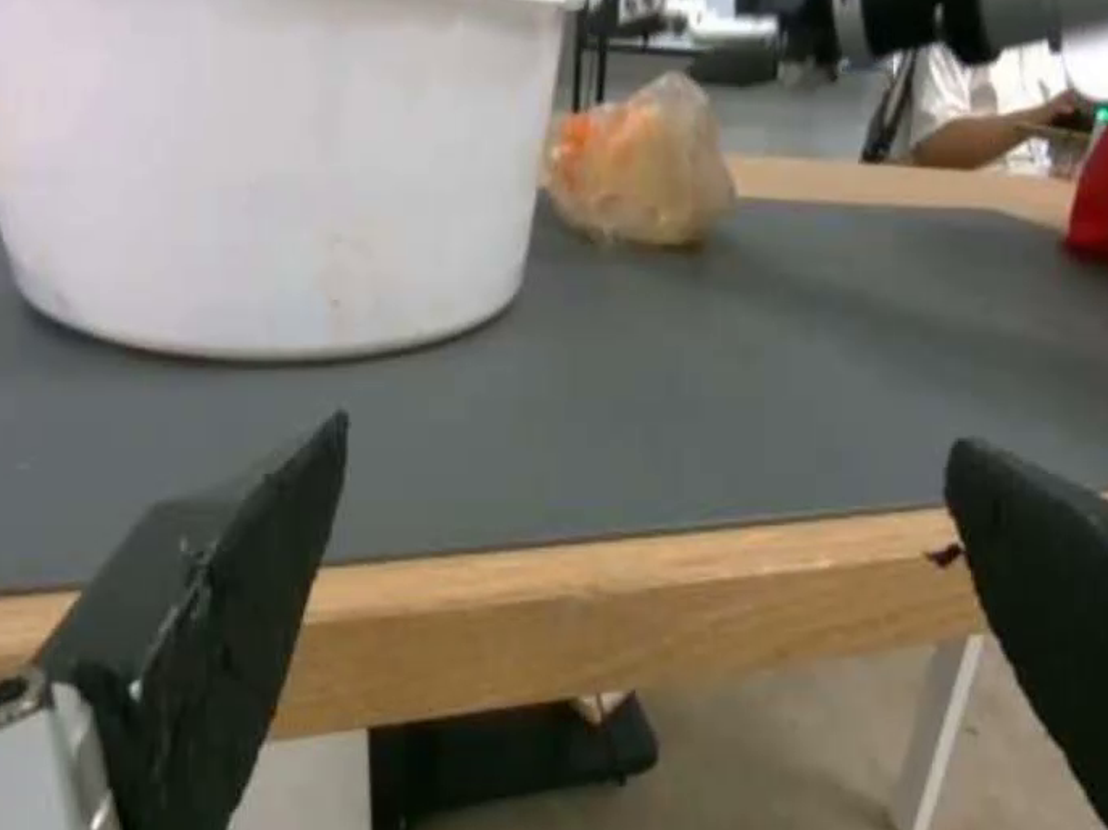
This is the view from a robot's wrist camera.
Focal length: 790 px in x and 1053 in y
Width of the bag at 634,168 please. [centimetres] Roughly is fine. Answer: About 9 cm, judging by the image.
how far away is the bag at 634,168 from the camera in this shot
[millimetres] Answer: Estimated at 419 mm.
